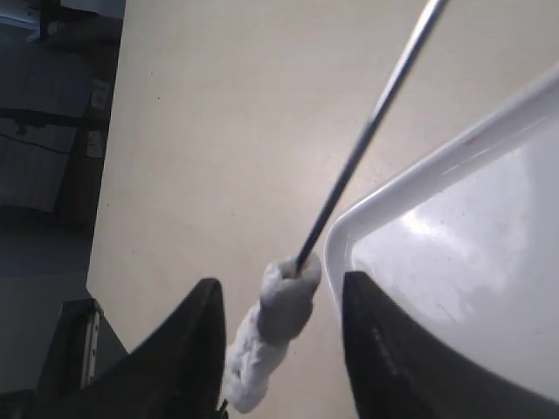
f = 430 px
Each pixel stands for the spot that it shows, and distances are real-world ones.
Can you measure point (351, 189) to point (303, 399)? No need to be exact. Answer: 6 inches
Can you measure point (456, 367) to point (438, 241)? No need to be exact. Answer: 7 inches
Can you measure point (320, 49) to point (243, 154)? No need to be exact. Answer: 5 inches
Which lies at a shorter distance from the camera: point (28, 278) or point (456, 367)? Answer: point (456, 367)
